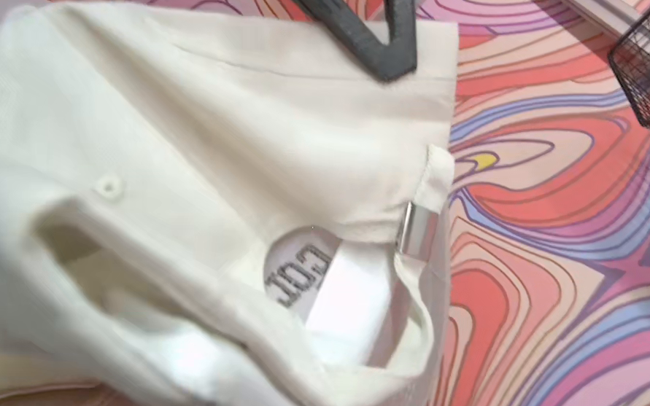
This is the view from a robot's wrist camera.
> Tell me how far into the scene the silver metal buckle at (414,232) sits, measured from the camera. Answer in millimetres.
197 mm.
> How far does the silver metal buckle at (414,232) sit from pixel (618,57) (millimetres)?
326 mm.
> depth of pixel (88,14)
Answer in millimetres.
156 mm.
